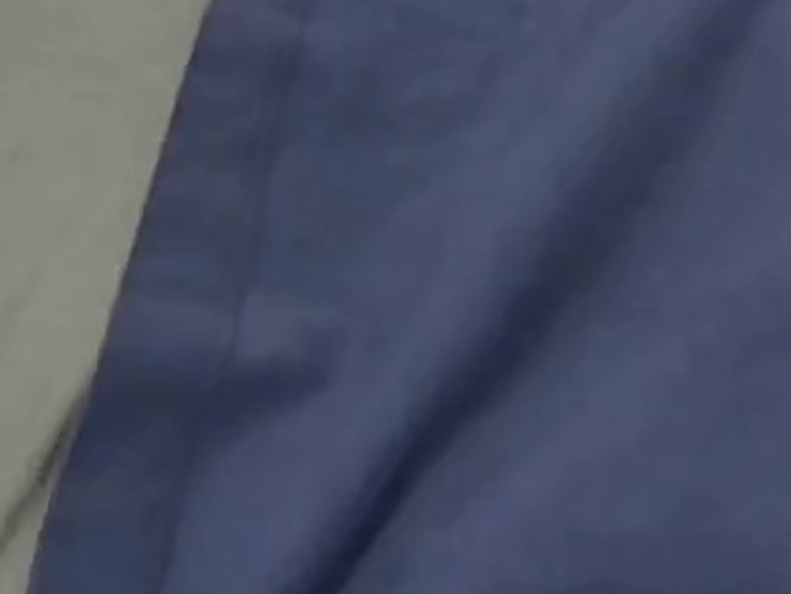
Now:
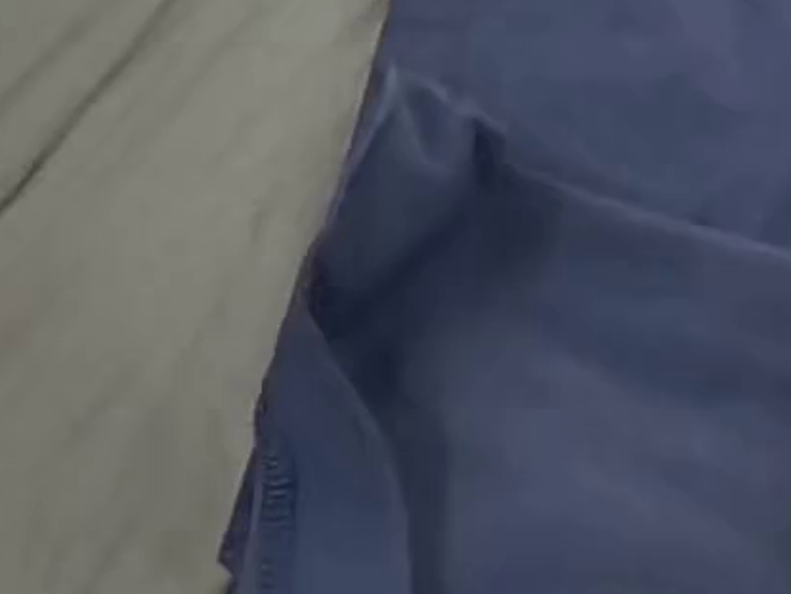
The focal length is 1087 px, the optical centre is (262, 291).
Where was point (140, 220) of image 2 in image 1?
[58, 1]
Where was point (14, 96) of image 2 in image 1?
out of view
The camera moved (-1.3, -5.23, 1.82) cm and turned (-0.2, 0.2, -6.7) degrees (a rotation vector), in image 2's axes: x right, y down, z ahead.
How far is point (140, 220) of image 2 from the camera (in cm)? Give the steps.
Same point in image 1: (58, 1)
Lens distortion: too large to triangulate
Depth by eye ≈ 19.8 cm
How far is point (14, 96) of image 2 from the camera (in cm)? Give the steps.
Same point in image 1: out of view, so can't triangulate
Depth by eye ≈ 21.0 cm
